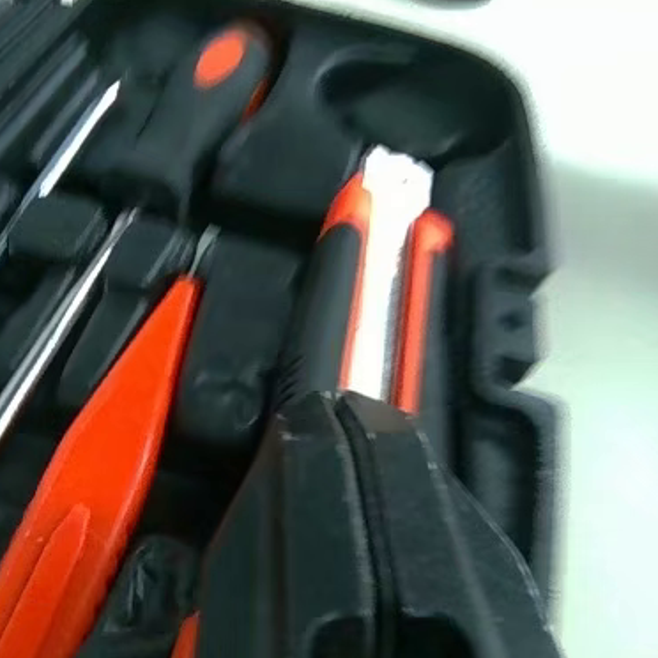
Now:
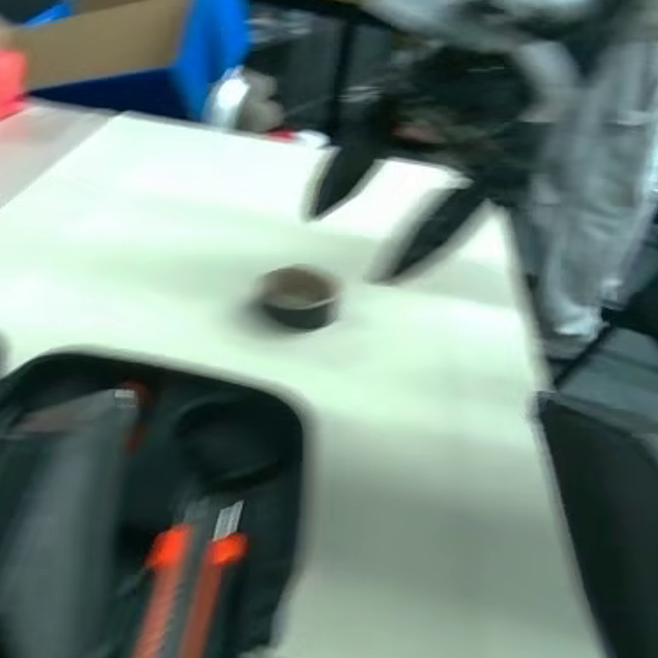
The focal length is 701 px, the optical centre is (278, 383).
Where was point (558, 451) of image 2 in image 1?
on the gripper
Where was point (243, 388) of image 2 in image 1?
[415, 42]
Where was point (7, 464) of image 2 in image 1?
on the gripper
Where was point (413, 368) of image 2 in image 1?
[625, 56]
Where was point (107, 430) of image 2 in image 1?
on the gripper
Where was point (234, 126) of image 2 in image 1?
out of view
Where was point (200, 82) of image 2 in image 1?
out of view
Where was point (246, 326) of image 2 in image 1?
out of view
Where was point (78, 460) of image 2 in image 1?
on the gripper
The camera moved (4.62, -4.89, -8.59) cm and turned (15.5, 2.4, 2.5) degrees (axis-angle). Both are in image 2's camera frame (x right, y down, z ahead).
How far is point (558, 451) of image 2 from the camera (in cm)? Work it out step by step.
Same point in image 1: it moves with the camera, so can't triangulate
Depth: about 10.0 cm
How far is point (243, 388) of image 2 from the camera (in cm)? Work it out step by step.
Same point in image 1: (415, 42)
Lens distortion: small
Corrected for the turn = (415, 42) rotated by (-15.5, -2.4, -2.5) degrees = (364, 251)
Parallax in y = 251 - 388 = -137 px
Pixels from centre = 251 - 383 = -132 px
Depth = (focal length * move down - pixels from centre * move ahead) / parallax = (701 * (-4.89) - (-132) * (-8.59)) / (-137) = (-3427.89 - 1133.88) / (-137) = -4561.77 / (-137) = 33.3 cm
